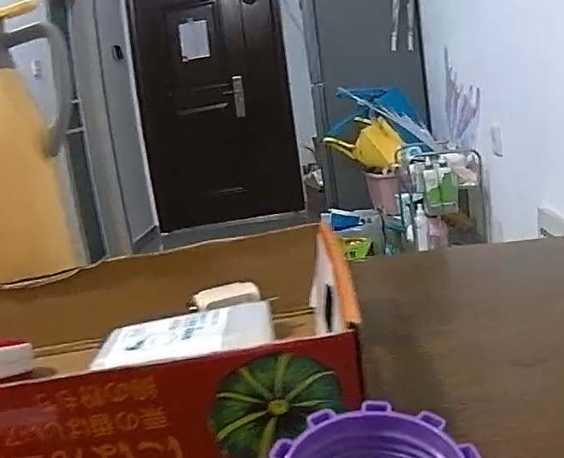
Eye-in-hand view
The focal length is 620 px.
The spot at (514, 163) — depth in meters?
~1.66 meters
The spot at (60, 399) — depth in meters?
~0.26 meters
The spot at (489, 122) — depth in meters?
~1.89 meters
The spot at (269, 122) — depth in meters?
~4.77 meters
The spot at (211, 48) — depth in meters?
~4.70 meters
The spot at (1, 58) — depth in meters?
~0.53 meters
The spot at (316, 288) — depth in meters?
~0.47 meters
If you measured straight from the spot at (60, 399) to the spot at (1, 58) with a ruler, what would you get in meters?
~0.40 meters
